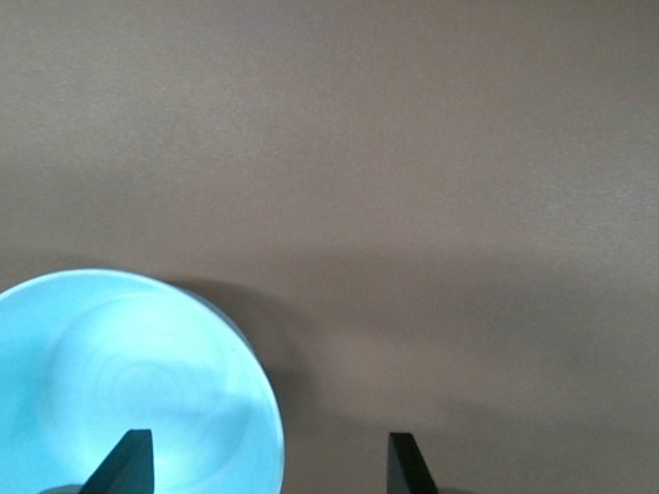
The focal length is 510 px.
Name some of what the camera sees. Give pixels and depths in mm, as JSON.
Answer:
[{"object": "blue bowl", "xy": [94, 411], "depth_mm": 200}]

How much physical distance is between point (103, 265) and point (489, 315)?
6.11 inches

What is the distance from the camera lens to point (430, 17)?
0.194 meters

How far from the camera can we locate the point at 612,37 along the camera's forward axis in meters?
0.197

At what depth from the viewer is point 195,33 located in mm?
192

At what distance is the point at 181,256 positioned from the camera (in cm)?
19.9

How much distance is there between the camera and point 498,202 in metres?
0.201

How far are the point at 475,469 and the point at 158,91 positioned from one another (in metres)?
0.198

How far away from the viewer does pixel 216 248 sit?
0.654 feet

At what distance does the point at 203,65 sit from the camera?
193 mm

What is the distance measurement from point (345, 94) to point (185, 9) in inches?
2.68

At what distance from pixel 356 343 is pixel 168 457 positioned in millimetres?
91

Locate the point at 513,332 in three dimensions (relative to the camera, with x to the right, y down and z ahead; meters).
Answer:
(0.073, 0.034, 0.206)

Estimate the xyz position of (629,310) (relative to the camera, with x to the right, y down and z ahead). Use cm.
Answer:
(11.9, 2.5, 20.6)

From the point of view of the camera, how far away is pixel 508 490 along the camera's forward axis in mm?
212
